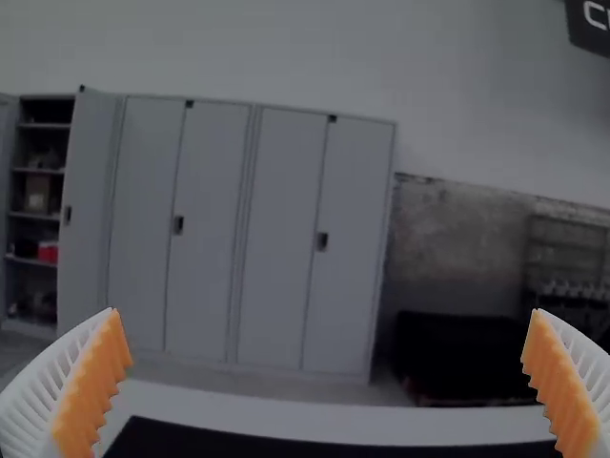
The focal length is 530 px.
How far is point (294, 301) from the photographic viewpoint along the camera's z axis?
3.326 m

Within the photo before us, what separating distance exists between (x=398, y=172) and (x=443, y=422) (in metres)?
2.914

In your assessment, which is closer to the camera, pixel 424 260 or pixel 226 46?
pixel 226 46

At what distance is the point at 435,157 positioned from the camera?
3.860 metres

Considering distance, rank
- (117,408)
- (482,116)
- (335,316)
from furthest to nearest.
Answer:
(482,116) → (335,316) → (117,408)

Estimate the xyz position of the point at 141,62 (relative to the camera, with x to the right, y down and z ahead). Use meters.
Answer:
(-1.422, -1.307, 3.473)

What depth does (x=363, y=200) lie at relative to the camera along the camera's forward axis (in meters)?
3.314

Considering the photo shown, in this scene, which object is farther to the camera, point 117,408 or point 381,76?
point 381,76

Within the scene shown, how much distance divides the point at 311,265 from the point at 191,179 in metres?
0.967

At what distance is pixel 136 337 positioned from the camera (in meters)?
3.341

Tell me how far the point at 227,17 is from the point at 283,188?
1.403 metres

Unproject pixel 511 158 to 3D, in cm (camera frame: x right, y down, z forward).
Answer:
(142.1, -63.1, 392.9)

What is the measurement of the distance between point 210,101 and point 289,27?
836 millimetres

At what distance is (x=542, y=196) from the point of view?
3972mm

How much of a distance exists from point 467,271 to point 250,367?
6.060 feet

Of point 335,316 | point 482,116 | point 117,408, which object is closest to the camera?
point 117,408

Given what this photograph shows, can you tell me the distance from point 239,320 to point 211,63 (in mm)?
1820

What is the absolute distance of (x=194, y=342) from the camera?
333.5cm

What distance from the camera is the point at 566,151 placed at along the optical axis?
13.036 feet

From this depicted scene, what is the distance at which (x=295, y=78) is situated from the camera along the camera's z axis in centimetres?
360.2

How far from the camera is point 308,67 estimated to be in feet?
11.823

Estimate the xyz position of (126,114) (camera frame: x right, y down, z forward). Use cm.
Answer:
(-144.0, -86.0, 332.0)
